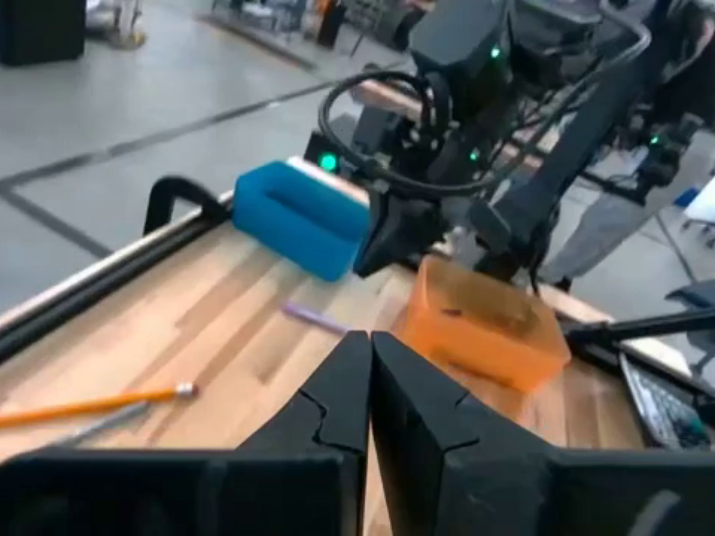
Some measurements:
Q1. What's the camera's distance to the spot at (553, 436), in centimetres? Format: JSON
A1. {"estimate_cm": 54.5}

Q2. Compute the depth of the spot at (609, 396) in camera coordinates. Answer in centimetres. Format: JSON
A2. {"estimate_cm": 65.1}

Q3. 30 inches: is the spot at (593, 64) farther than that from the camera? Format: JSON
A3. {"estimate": false}

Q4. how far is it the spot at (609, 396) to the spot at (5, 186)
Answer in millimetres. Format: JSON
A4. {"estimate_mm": 2187}

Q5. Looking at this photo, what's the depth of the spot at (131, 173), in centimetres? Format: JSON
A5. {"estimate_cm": 228.5}

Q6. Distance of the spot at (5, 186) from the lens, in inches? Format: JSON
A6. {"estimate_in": 73.2}

